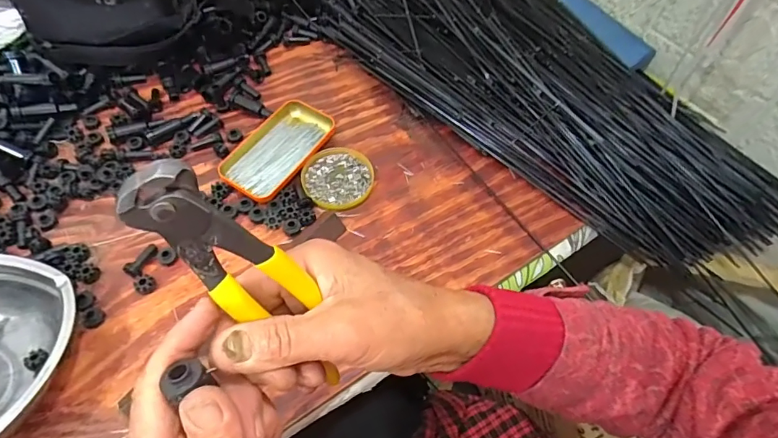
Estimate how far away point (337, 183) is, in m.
0.551
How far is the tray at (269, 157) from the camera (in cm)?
56.7
